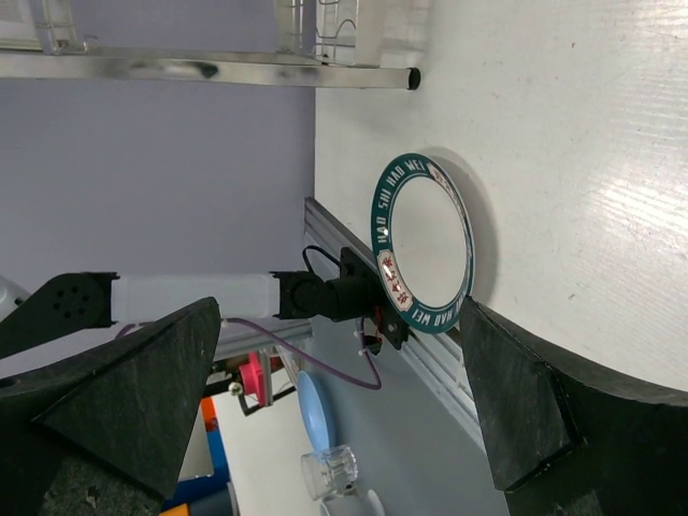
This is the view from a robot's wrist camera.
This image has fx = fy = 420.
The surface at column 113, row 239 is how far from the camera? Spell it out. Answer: seventy-three centimetres
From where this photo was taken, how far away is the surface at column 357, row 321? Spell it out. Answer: seventy centimetres
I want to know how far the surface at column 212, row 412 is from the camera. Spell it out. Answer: two hundred ninety centimetres
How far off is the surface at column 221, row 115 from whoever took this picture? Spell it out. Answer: seventy-two centimetres
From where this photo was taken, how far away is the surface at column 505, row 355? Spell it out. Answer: ten centimetres
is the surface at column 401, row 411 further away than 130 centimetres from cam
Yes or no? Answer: no
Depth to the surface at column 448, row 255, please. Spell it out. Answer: forty-five centimetres
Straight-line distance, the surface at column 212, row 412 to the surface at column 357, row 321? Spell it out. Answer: two hundred fifty-nine centimetres
